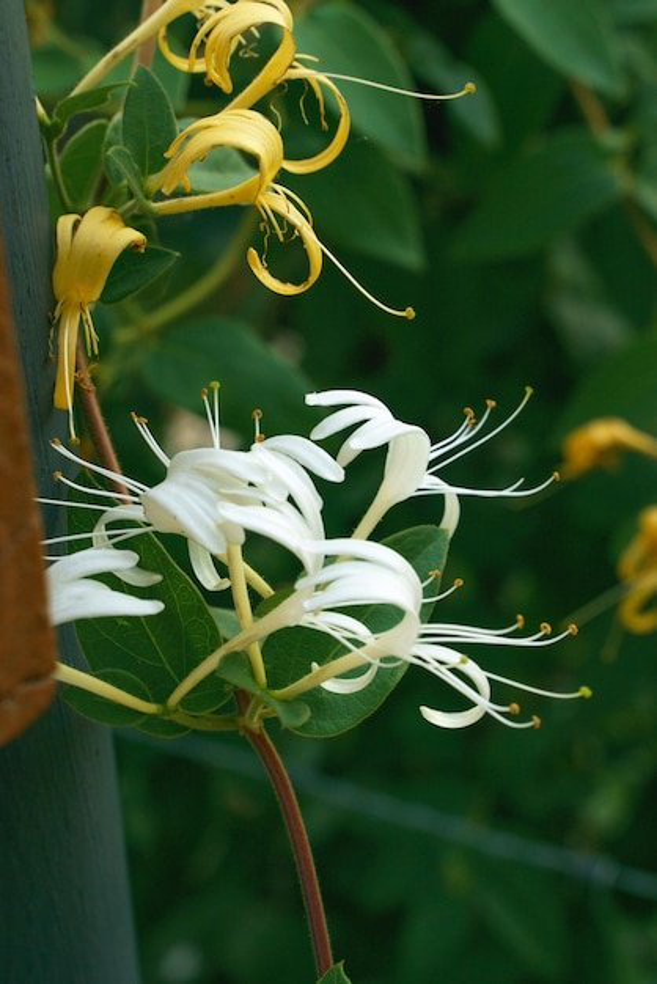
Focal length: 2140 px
Question: I'd like to know the width of the white honeysuckle flower @ x=219, y=497. Report lengths in centimeters.
Answer: around 3.0 cm

Question: I'd like to know the width of the green leaf @ x=150, y=643. Report lengths in centimeters.
Answer: around 2.3 cm

Question: From the image, estimate how long the honeysuckle flower @ x=398, y=640 really is. Report lengths in centimeters.
Answer: around 4.8 cm

Question: Need depth of the honeysuckle flower @ x=398, y=640 from the camera. Report lengths in centimeters.
Answer: around 33.1 cm

